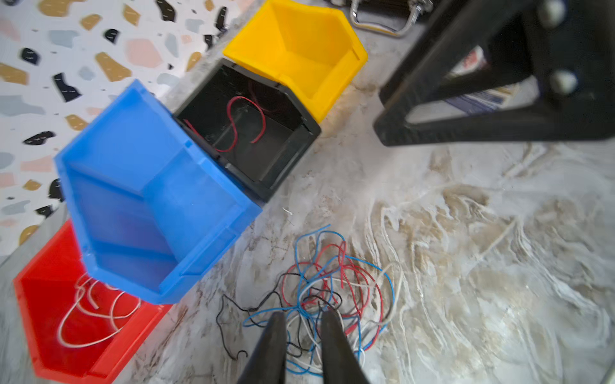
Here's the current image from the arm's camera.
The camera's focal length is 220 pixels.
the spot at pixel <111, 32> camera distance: 38.7 cm.
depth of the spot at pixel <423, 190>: 26.2 cm.
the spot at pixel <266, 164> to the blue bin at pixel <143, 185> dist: 22.1 cm.
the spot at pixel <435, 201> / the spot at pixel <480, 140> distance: 17.9 cm.
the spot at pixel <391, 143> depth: 11.2 cm.
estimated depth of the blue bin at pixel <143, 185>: 36.8 cm.
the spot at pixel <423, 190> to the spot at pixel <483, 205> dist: 6.1 cm.
